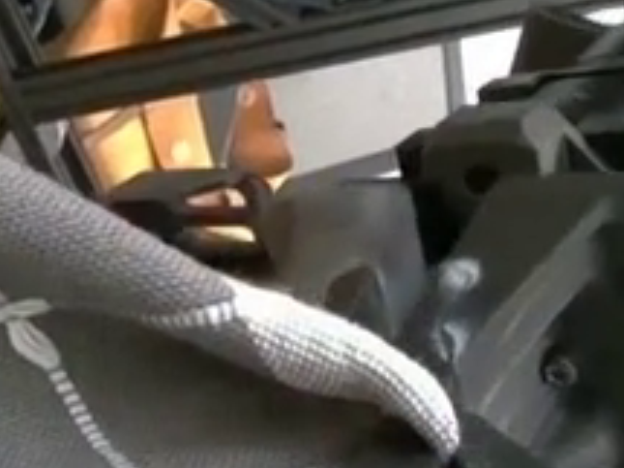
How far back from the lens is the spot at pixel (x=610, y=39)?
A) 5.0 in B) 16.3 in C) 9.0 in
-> C) 9.0 in
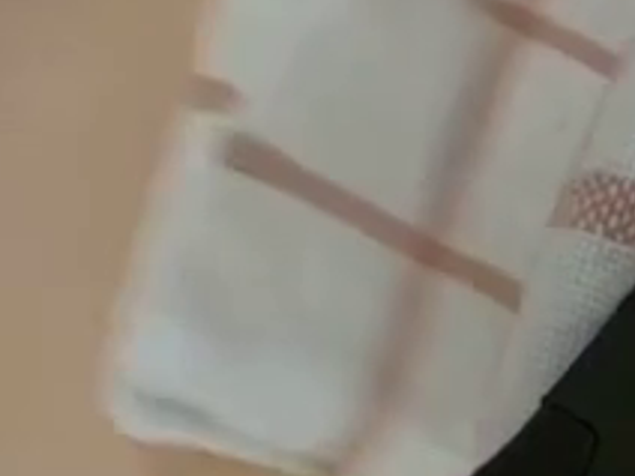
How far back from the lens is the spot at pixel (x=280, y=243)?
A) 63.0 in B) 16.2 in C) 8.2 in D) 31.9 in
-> C) 8.2 in
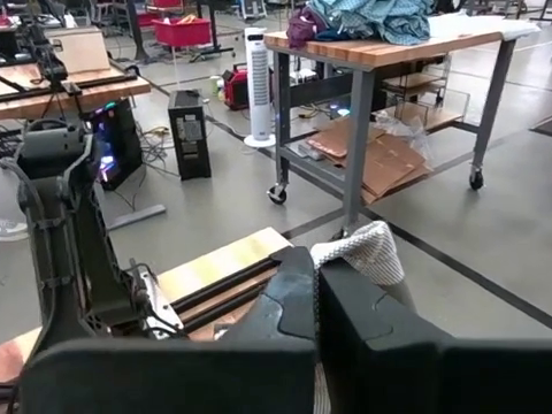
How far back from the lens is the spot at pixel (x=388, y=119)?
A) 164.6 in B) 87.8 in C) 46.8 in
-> B) 87.8 in
